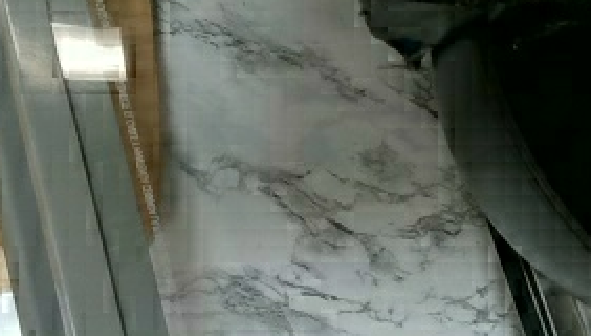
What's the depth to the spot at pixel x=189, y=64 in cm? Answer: approx. 27.1 centimeters
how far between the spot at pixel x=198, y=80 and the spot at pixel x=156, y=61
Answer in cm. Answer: approx. 1.8 centimeters
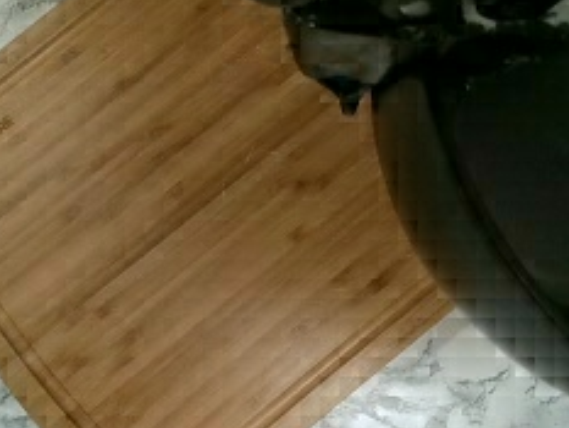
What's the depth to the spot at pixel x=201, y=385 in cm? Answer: approx. 42.5 centimeters
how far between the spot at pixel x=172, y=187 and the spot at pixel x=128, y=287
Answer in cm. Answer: approx. 6.5 centimeters
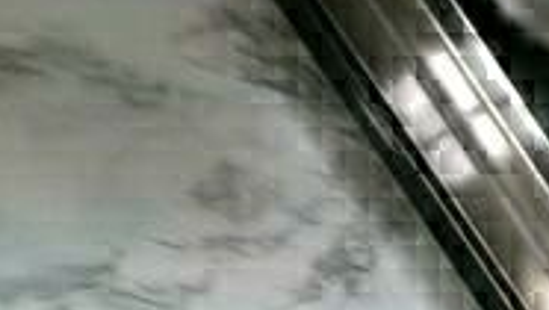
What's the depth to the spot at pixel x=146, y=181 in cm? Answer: approx. 22.8 centimeters
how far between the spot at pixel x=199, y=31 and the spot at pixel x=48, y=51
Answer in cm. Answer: approx. 4.0 centimeters
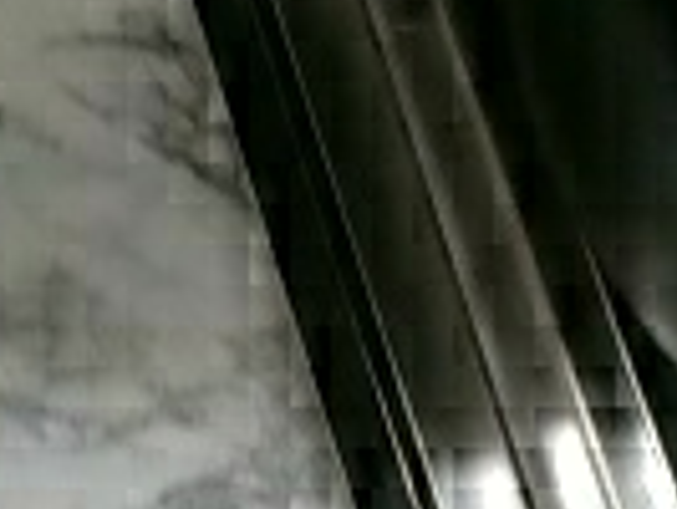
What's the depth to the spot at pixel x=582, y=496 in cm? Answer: approx. 20.0 centimeters
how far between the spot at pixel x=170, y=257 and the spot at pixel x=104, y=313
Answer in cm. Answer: approx. 1.3 centimeters
